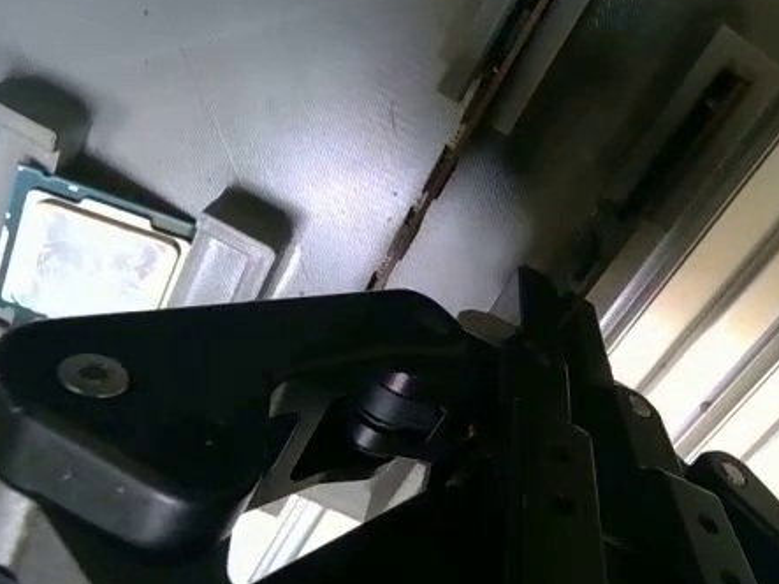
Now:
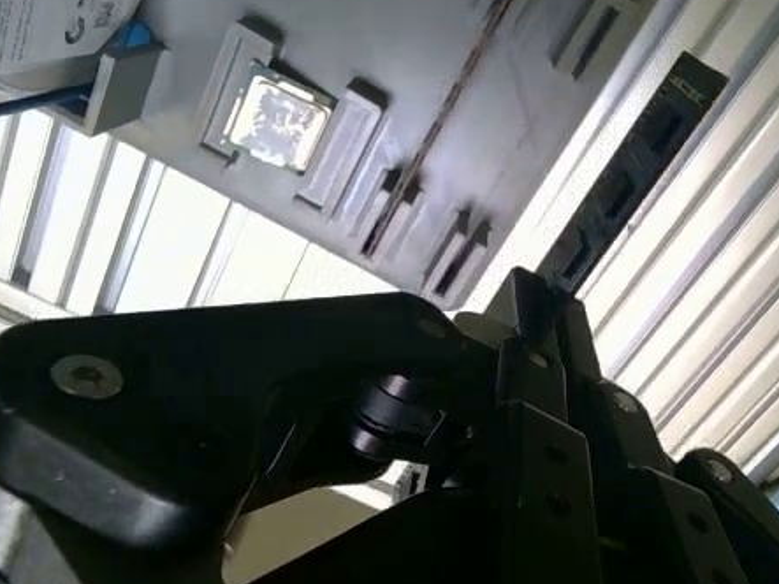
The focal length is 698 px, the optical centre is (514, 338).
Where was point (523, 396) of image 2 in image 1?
on the gripper
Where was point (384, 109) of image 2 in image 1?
[282, 247]
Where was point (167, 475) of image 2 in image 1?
on the gripper
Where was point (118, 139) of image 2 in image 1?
out of view
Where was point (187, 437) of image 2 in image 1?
on the gripper
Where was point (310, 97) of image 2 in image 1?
[145, 224]
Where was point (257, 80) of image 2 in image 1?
[35, 197]
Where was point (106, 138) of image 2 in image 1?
out of view
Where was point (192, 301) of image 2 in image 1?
hidden
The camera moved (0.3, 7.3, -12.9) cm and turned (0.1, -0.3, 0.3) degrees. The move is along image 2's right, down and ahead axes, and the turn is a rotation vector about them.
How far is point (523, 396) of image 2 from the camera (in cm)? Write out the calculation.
In image 1: it moves with the camera, so can't triangulate
Depth by eye ≈ 10.3 cm
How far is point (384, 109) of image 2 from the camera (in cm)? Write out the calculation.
In image 1: (282, 247)
Lens distortion: small
Corrected for the turn = (282, 247) rotated by (-0.1, 0.3, -0.3) degrees = (286, 250)
Shift in y = 250 − 109 = 141 px
Pixels from centre = 250 − 338 = -88 px
Depth = (focal length × move down − pixels from centre × move ahead) / shift = (698 × 7.3 − (-88) × (-12.9)) / 141 = (5095.4 − 1135.2) / 141 = 3960.2 / 141 = 28.1 cm
